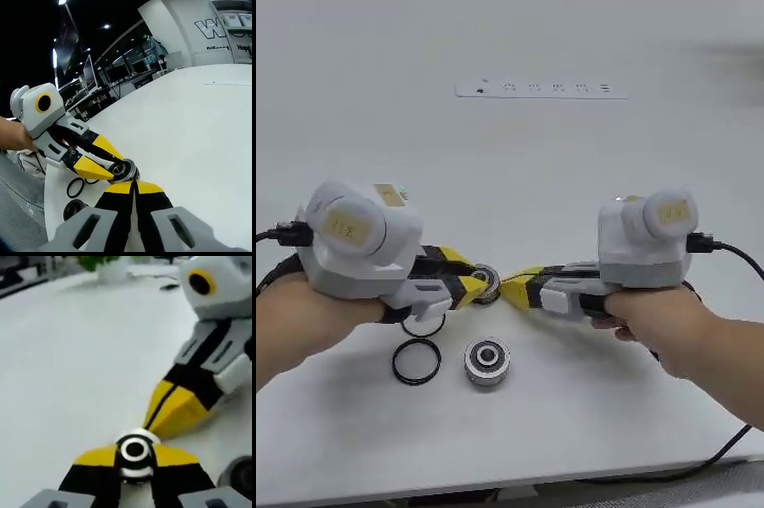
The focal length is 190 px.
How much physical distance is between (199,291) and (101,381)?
0.474 ft

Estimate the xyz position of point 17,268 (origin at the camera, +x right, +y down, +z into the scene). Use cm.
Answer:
(-162.7, -159.2, 200.6)

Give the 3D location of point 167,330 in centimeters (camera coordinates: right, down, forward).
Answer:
(7.6, -9.4, 32.3)

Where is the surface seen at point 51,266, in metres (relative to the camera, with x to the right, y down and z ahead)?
(-1.000, -1.465, 1.949)

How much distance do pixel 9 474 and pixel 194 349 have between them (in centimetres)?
19.8

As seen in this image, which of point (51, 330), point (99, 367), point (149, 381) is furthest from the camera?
point (51, 330)

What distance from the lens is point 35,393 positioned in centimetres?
20.5

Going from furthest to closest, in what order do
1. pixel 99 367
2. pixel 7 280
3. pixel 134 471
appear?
pixel 7 280
pixel 99 367
pixel 134 471

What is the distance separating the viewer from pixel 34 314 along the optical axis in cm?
46.6

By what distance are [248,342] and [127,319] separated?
28.9 centimetres

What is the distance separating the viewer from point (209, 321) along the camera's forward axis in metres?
0.164

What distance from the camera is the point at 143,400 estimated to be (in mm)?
192

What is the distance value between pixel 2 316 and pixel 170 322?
53.4cm

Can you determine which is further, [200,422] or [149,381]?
[149,381]

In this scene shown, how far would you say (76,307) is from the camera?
475 mm

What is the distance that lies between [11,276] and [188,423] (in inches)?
101.05

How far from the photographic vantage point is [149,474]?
11.6cm

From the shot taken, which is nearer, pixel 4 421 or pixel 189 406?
pixel 189 406

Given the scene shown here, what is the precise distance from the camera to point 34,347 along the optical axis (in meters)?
0.299

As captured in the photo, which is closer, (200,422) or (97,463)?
(97,463)

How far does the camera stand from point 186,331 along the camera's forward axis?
0.314 m

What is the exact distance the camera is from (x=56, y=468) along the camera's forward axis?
13.4 centimetres

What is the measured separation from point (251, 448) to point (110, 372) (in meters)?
0.181
